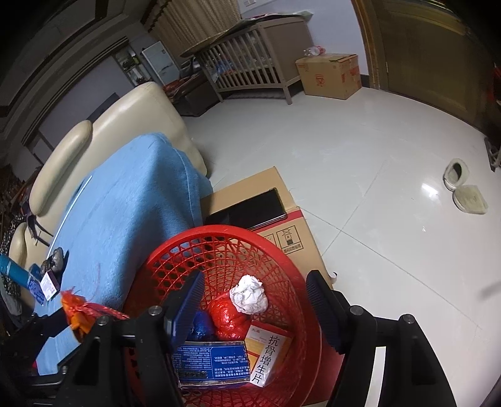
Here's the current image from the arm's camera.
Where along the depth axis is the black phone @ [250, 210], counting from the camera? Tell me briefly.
The depth of the black phone @ [250, 210] is 0.370 m.
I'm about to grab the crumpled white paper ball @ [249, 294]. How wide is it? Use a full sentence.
The crumpled white paper ball @ [249, 294] is approximately 0.047 m in width.
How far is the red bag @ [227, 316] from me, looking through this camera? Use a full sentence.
Looking through the camera, the red bag @ [227, 316] is about 0.240 m away.
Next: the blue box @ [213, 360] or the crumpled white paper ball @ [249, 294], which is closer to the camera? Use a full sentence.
Of the blue box @ [213, 360] and the crumpled white paper ball @ [249, 294], the lower depth value goes to the blue box.
